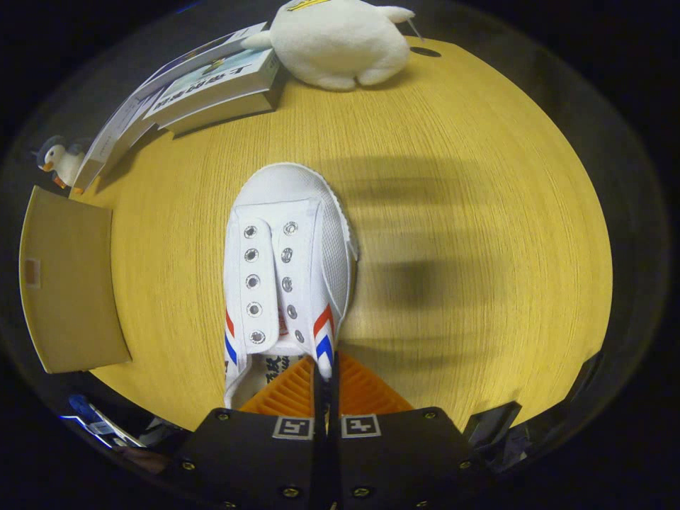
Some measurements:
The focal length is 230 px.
**Where in the image do you see a white canvas shoe, and how far from the camera (in mm)? Don't guess: give "NOT_FOUND" if it isn't shown.**
(x=285, y=262), 134 mm

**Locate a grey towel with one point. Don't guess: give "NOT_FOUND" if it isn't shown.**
NOT_FOUND

**What is the depth value of point (x=342, y=342)? Measure in mm. Digits only.**
172

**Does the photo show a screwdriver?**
no

**How far from the camera would you say point (x=504, y=171) is? Measure in mm. Digits only.**
170

